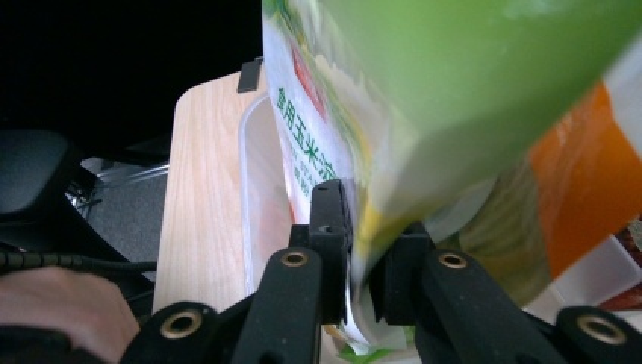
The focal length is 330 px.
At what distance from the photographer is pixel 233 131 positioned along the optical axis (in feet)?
1.03

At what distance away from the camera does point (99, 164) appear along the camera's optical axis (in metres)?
1.28

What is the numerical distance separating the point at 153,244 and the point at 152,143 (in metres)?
0.37

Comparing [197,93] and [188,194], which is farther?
[197,93]

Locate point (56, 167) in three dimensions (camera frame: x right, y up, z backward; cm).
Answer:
(-22.1, 1.2, -27.3)

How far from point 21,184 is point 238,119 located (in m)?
0.18

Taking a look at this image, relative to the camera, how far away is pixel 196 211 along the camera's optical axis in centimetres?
27.4

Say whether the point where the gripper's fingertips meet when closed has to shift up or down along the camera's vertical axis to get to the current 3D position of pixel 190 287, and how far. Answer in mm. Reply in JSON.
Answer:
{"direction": "down", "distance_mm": 70}

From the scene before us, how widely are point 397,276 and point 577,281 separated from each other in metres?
0.15

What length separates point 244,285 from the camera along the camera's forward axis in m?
0.23

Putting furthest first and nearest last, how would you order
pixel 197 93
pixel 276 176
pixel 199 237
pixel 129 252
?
1. pixel 129 252
2. pixel 197 93
3. pixel 199 237
4. pixel 276 176

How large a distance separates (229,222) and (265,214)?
0.340 ft

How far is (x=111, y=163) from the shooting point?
1264 millimetres

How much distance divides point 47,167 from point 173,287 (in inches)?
5.94

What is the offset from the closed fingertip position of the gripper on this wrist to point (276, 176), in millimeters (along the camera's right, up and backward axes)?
(-36, 10, -87)

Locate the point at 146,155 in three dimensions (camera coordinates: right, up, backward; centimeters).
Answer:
(-63.4, 9.6, -119.2)

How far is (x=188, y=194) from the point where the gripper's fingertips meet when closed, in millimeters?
211

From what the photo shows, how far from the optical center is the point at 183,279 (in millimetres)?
243

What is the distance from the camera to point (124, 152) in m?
1.15

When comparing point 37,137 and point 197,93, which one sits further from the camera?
point 197,93

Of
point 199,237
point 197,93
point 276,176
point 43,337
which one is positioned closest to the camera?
point 43,337

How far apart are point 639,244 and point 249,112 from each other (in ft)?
0.64

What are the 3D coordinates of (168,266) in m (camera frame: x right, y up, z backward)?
(-0.117, -0.065, -0.252)

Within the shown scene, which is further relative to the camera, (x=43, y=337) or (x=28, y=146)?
(x=28, y=146)

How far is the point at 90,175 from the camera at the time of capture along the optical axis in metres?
1.22

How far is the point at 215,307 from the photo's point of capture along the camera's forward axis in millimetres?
227
